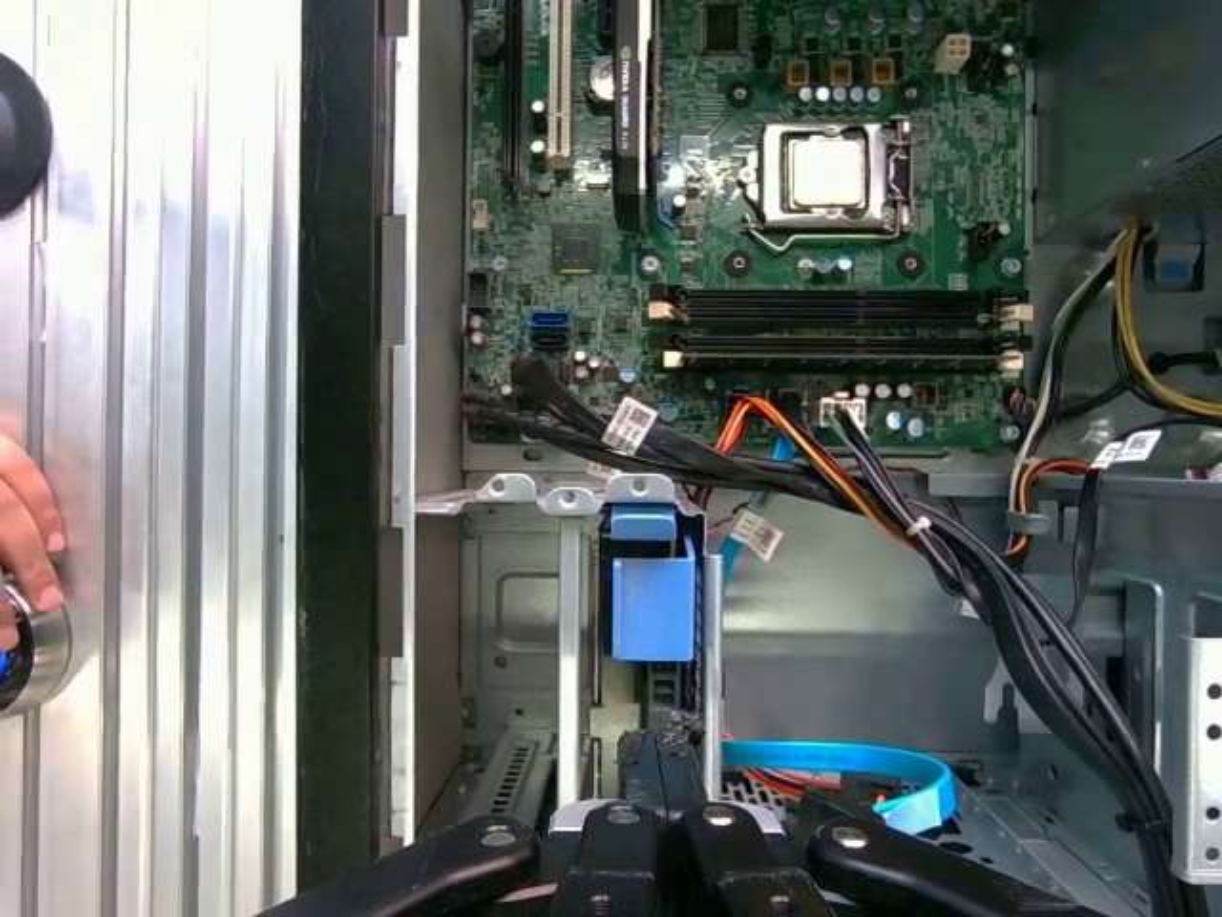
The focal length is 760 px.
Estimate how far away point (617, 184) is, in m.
0.27
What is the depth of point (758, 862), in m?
0.10
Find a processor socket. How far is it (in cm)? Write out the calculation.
Location: (816, 180)
Endpoints: (743, 183), (909, 178)
Size in pixels = √((909 − 743)² + (183 − 178)²) = 166 px
True size ≈ 7.2 cm
Distance = focal length × true size ÷ size in pixels = 760 × 7.2 ÷ 166 = 33.0 cm
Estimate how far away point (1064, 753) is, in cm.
30.1
